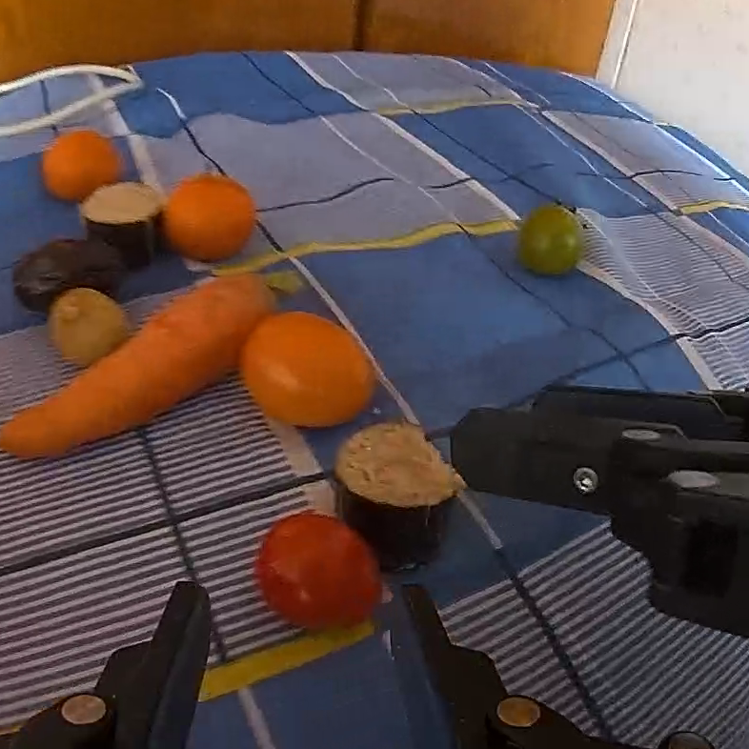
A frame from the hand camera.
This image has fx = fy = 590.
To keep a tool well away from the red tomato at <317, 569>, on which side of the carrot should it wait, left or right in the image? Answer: Left.
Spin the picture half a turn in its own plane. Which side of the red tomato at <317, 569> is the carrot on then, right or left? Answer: Right.
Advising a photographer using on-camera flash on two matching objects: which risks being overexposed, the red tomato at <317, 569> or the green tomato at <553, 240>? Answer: The red tomato.
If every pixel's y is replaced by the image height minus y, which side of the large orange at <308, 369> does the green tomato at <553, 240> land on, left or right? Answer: Right.
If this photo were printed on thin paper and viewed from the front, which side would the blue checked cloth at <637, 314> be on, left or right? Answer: Right.
